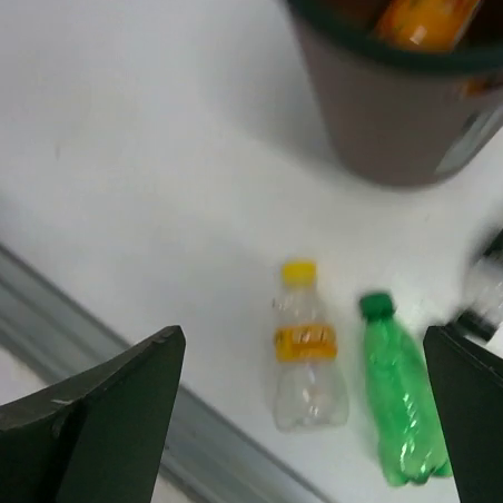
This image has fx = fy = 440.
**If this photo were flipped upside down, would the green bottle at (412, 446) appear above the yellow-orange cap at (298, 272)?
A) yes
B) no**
A

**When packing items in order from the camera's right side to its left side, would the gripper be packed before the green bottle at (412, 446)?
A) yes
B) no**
B

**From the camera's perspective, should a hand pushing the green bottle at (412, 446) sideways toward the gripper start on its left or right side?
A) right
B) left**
A

